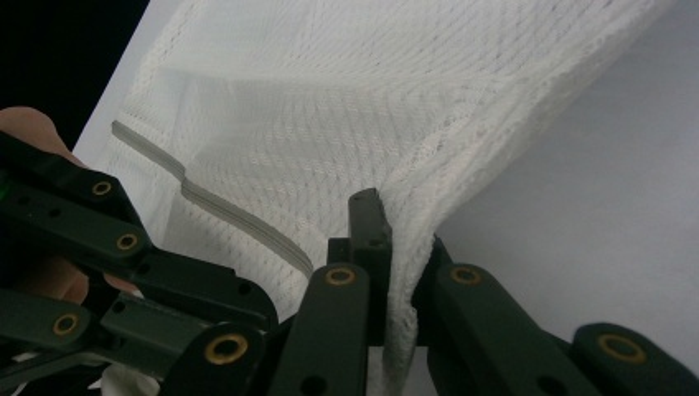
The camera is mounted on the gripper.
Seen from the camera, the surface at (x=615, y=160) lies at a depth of 4.1 inches.
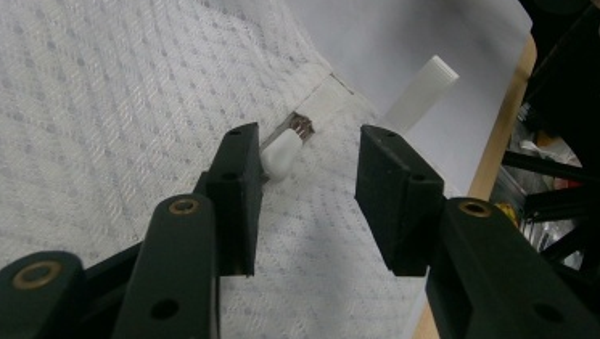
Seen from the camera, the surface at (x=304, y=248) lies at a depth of 4.8 inches.
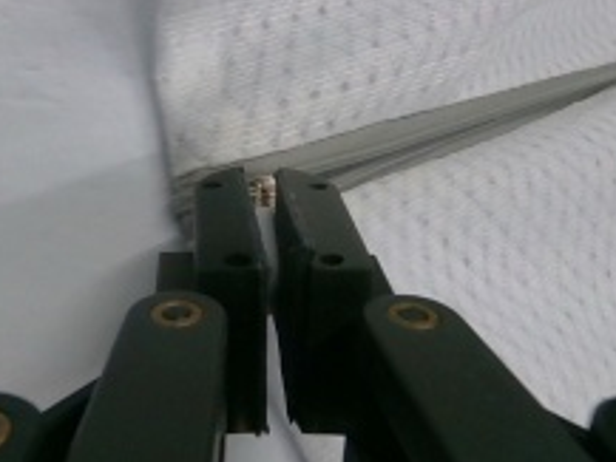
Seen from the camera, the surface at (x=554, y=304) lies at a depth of 7.1 inches.
